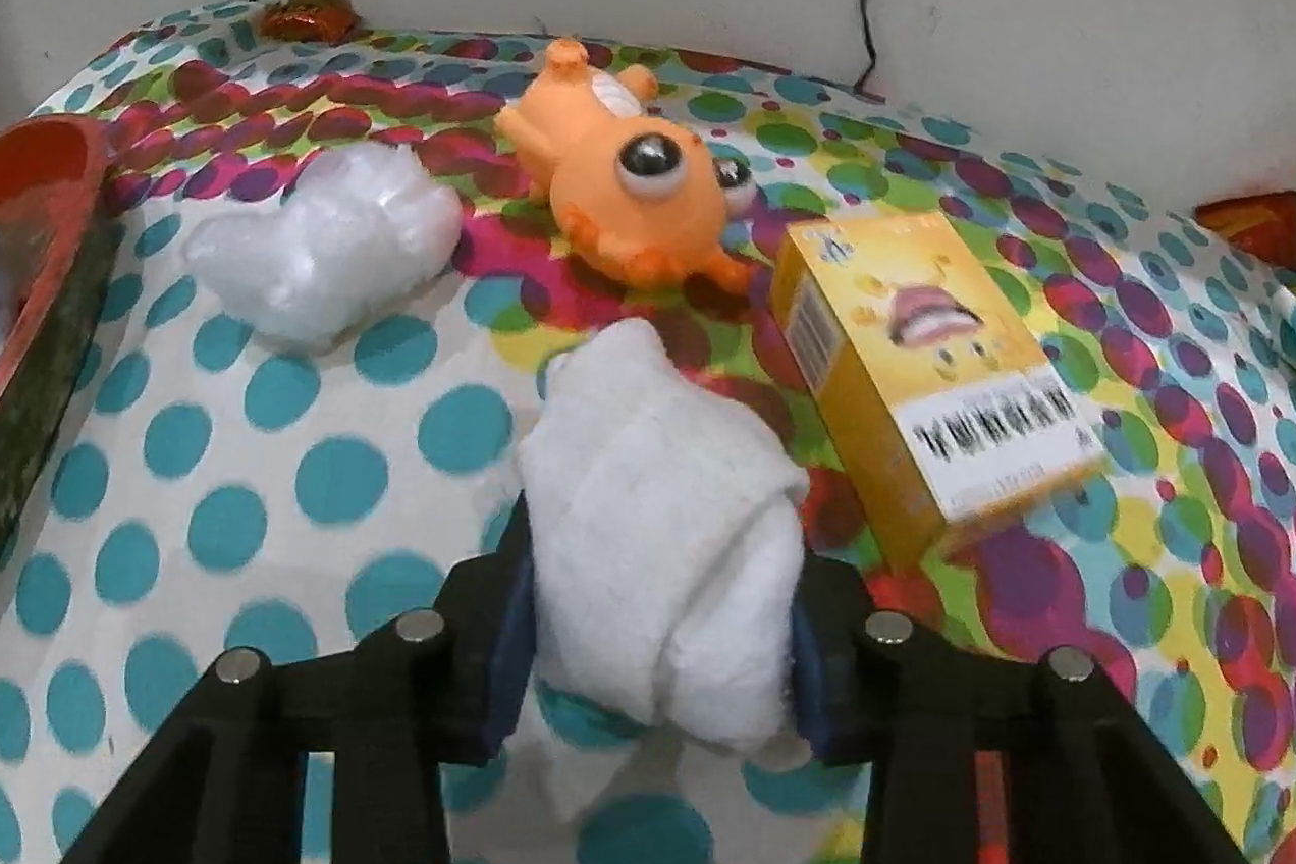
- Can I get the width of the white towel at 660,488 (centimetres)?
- 4.1 cm or so.
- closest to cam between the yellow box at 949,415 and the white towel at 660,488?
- The white towel is nearer.
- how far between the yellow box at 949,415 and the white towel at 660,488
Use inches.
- That's roughly 2.7 in.
